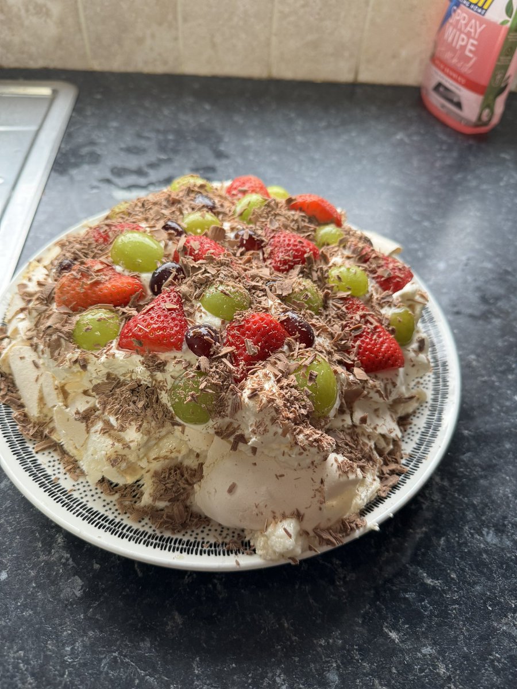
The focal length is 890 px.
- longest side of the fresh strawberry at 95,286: 3.8 cm
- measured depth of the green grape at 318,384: 37.1 cm
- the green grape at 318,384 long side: 2.5 cm
